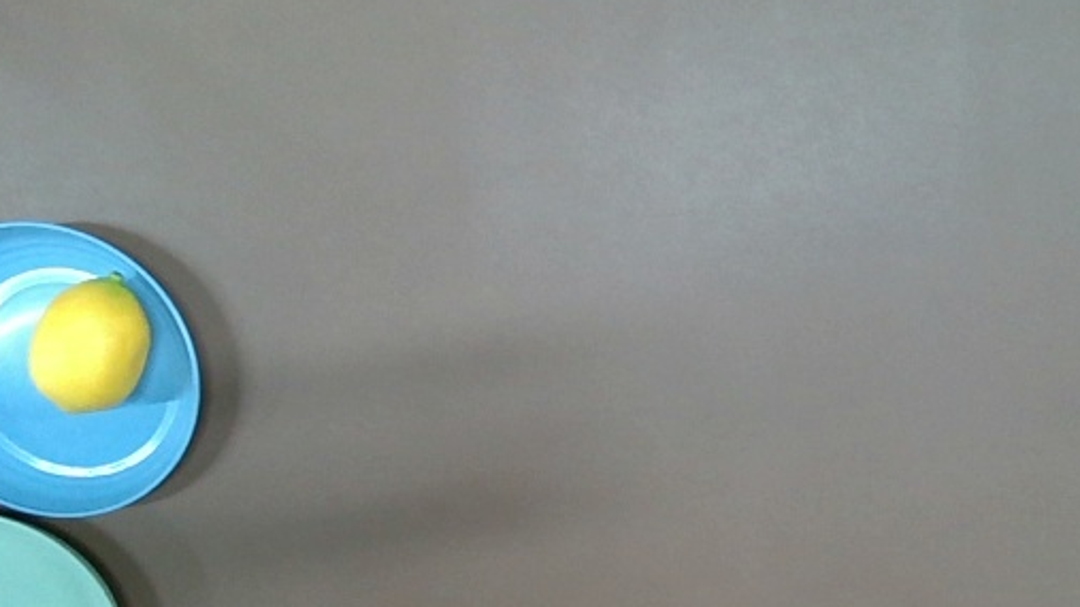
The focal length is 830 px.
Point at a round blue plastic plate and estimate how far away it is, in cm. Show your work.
Location: (1, 473)
Opposite edges: (68, 226), (68, 516)
Apparent span = 516 - 226 = 290 px
True span ≈ 20.2 cm
Distance = focal length * true span / apparent span = 830 * 20.2 / 290 = 57.8 cm
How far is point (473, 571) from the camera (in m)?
0.616
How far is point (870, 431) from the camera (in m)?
0.596
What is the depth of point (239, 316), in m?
0.570
